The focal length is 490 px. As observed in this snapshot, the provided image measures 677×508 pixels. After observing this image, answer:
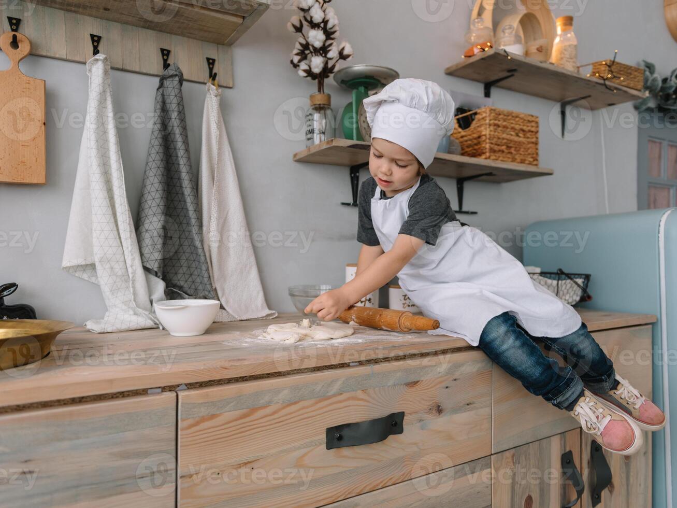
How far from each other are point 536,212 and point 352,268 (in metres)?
1.11

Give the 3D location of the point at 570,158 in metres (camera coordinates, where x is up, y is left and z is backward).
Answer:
(0.44, -1.07, -2.31)

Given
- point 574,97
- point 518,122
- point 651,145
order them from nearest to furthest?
point 518,122 < point 574,97 < point 651,145

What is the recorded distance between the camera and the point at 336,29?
142 cm

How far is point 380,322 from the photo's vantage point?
1.15m

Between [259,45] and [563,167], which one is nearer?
[259,45]

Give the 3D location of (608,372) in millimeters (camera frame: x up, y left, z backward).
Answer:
(-298, -680, -1255)

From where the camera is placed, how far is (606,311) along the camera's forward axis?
5.46 ft

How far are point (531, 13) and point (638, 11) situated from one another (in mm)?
1043

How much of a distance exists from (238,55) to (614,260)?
1.38 m

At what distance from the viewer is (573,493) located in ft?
4.30

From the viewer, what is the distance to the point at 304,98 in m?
1.58

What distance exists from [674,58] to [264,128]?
2.51m

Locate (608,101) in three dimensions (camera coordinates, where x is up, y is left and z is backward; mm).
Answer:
(679, -1200, -2219)

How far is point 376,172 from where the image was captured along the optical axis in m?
1.22

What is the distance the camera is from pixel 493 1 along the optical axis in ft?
6.19

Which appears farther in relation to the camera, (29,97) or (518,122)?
(518,122)

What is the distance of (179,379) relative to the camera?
755 mm

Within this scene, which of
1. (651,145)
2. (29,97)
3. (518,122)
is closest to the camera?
(29,97)

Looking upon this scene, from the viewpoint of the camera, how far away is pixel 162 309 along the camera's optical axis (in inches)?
40.7

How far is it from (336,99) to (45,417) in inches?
50.3

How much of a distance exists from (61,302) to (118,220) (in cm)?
26
